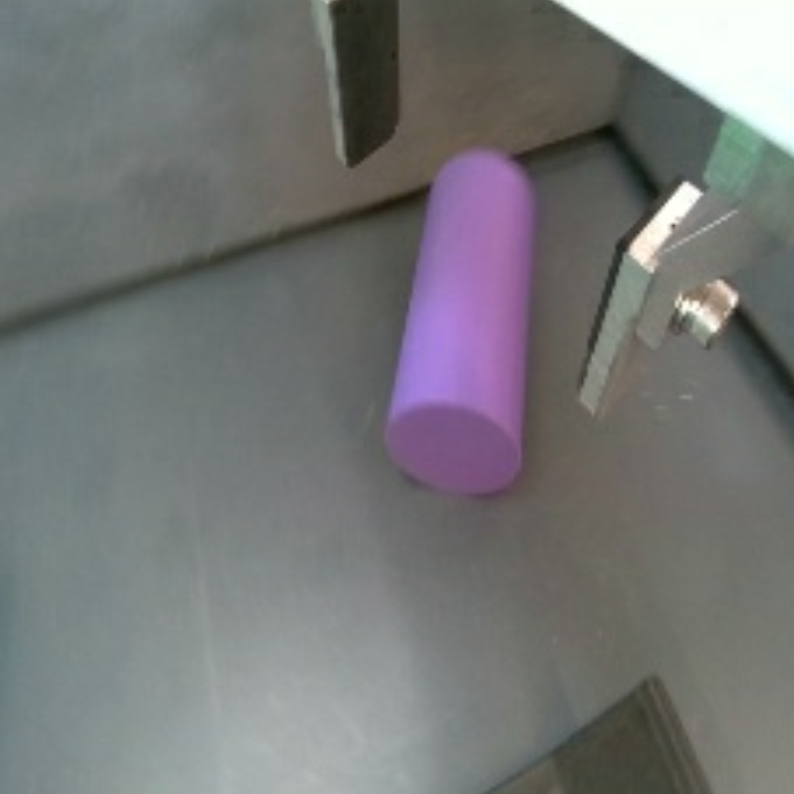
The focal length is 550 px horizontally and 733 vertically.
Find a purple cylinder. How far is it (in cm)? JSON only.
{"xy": [459, 400], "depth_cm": 18.2}
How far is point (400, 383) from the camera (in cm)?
19.6
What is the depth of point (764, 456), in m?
0.226
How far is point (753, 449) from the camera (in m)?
0.227
